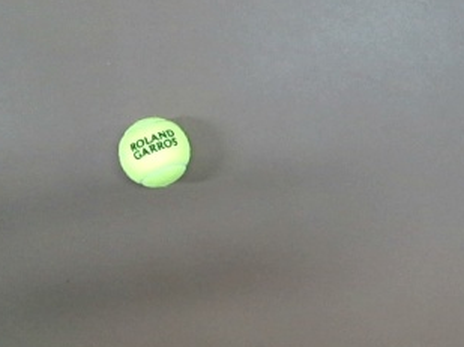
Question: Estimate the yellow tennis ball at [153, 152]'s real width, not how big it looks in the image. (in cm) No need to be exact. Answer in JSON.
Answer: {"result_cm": 7}

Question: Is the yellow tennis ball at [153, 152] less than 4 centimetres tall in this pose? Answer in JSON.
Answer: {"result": false}

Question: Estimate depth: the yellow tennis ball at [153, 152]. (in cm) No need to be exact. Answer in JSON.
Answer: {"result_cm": 54}

